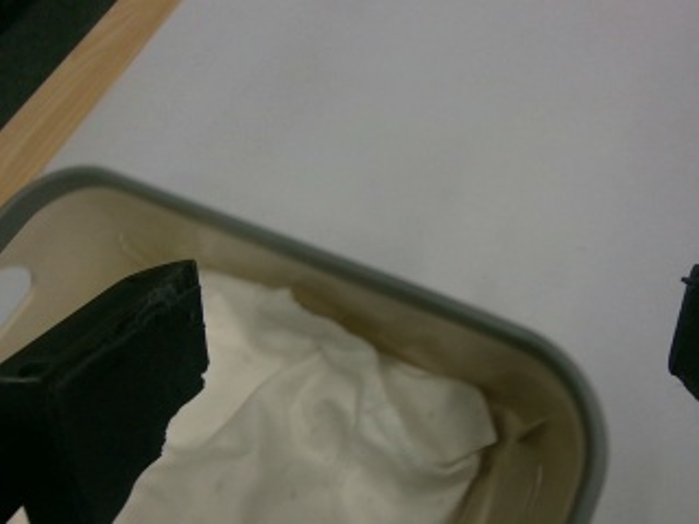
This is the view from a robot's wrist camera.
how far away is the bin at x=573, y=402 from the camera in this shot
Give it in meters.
0.221 m
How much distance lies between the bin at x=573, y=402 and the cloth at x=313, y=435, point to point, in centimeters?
12.5 cm
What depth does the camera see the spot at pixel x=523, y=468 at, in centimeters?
21.1 cm
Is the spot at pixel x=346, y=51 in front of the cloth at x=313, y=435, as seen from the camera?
Nope
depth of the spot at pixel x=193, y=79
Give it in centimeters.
37.1 cm
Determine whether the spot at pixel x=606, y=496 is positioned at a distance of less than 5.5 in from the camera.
Nope
